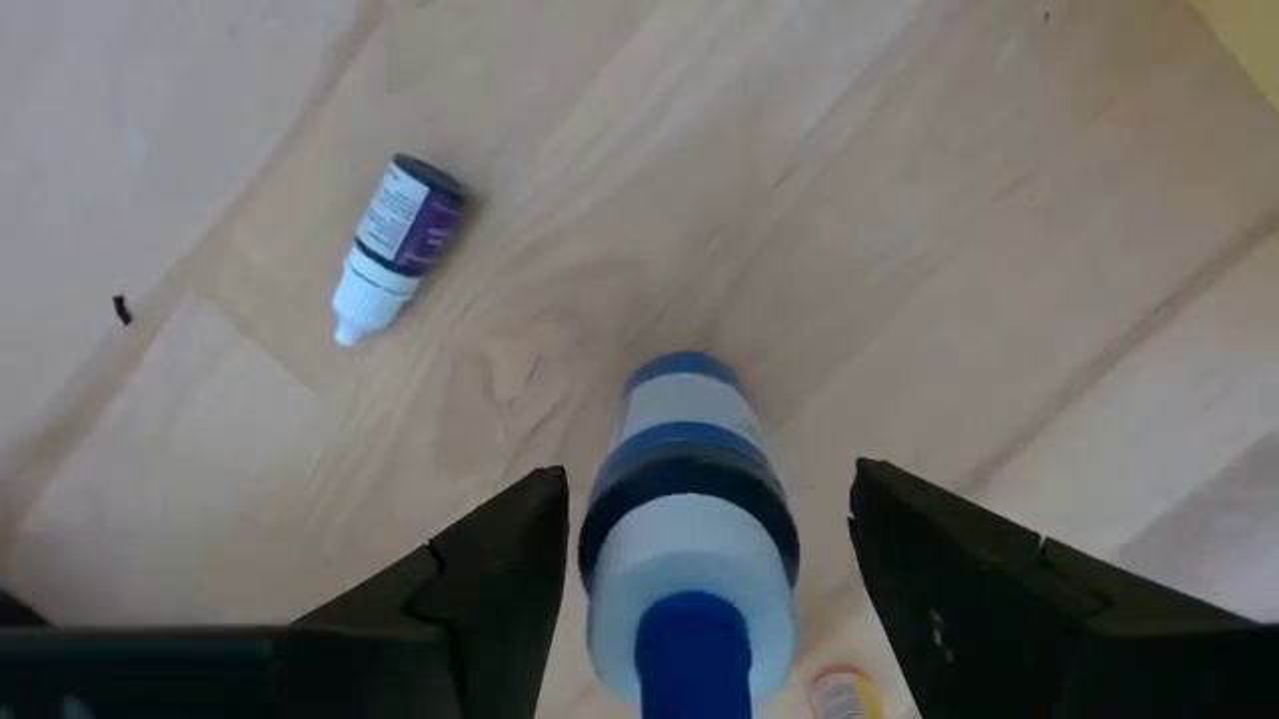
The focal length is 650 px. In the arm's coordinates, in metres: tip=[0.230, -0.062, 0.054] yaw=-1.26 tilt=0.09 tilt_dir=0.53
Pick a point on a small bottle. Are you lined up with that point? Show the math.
Small bottle: at (410, 220)
Going straight down, the gripper lands at: (704, 478)
Offset right in the picture ≈ -0.067 m
Offset up in the picture ≈ 0.040 m
Picture right, in the arm's axes = (cos(yaw), sin(yaw)) = (cos(-1.26), sin(-1.26)) = (0.306, -0.952)
Picture up, in the arm's axes = (-sin(yaw), cos(yaw)) = (0.952, 0.306)
Move = offset right × picture right + offset up × picture up = -0.067 × (0.306, -0.952) + 0.040 × (0.952, 0.306) = (0.018, 0.076) m
Target = tip + move = (0.230, -0.062) + (0.018, 0.076) = (0.248, 0.014) m
Length of the move = √(0.018² + 0.076²) = 0.078 m
Lined up (within 0.02 m)? 0.078 ≥ 0.02, so no
